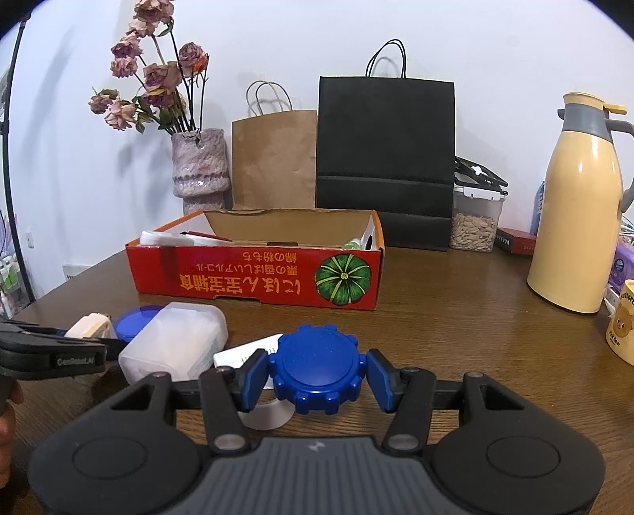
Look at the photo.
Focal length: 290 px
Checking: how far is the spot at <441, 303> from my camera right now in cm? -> 34.3 centimetres
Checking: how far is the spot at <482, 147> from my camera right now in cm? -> 53.4 centimetres
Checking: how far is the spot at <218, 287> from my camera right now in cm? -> 34.2 centimetres
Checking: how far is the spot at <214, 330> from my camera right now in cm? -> 23.9 centimetres
